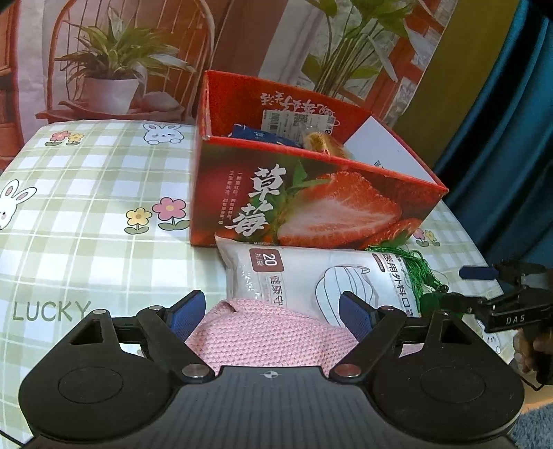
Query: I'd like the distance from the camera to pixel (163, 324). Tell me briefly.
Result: In camera coordinates, pixel (163, 324) has a depth of 8.1 cm.
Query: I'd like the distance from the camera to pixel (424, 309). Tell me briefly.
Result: In camera coordinates, pixel (424, 309) has a depth of 26.1 cm.
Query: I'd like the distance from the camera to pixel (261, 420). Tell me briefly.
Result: In camera coordinates, pixel (261, 420) has a depth of 4.3 cm.
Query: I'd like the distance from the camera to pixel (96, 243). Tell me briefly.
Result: In camera coordinates, pixel (96, 243) has a depth of 22.2 cm.
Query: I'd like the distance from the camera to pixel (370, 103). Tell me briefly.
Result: In camera coordinates, pixel (370, 103) has a depth of 55.7 cm.
